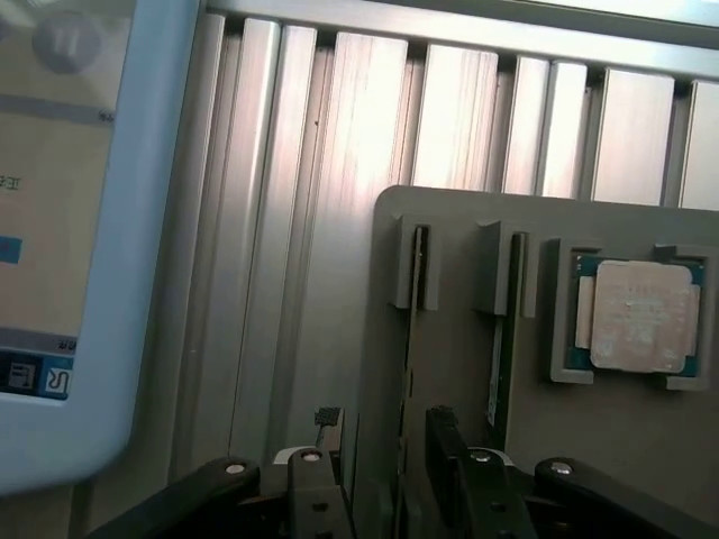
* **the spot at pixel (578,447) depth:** 18.3 cm
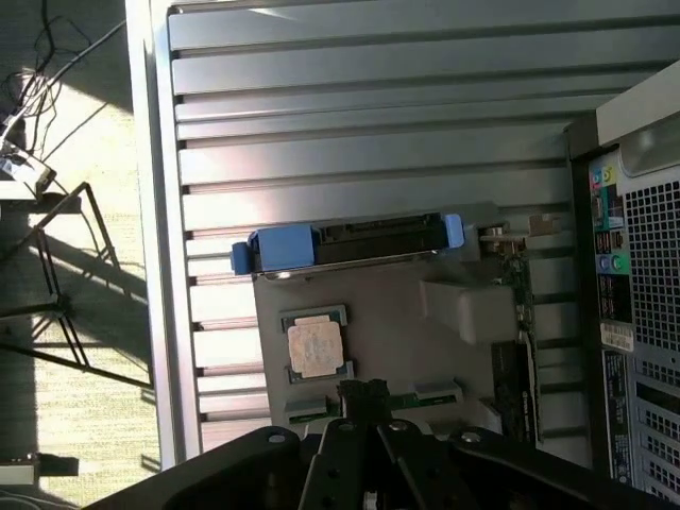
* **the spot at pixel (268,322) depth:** 35.6 cm
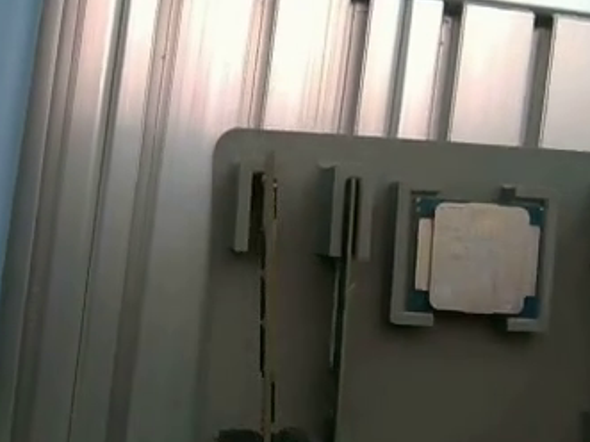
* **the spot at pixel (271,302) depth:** 28.8 cm
